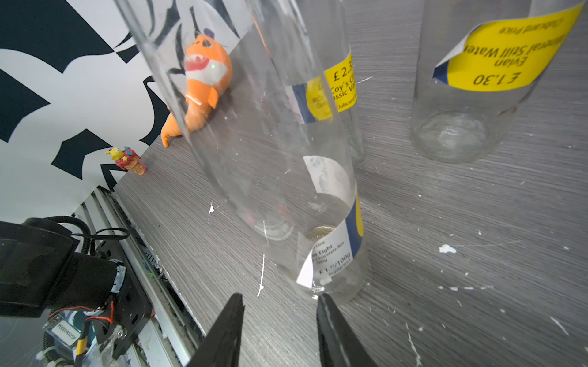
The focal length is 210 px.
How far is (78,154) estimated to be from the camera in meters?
0.47

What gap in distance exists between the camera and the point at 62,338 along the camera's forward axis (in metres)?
0.26

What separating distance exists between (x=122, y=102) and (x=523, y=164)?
69.2 centimetres

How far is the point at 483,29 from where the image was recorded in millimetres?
105

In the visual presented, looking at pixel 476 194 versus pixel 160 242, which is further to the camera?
pixel 160 242

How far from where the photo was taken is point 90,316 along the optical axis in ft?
0.85

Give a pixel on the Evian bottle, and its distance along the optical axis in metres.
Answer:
(471, 104), 0.137 metres

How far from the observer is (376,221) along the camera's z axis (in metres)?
0.20

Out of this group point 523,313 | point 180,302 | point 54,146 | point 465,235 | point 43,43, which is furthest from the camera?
point 54,146

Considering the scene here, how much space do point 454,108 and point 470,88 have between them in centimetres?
1.6

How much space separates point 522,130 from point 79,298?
0.49 m

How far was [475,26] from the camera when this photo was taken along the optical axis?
0.11 m

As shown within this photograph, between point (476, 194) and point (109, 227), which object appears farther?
point (109, 227)

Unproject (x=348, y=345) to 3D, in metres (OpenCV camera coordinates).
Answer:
(0.020, 0.046, 0.064)

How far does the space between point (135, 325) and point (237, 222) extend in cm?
16.2

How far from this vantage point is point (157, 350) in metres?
0.23

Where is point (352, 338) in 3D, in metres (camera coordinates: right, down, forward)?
(0.023, 0.046, 0.067)

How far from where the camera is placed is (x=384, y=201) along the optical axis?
8.07 inches
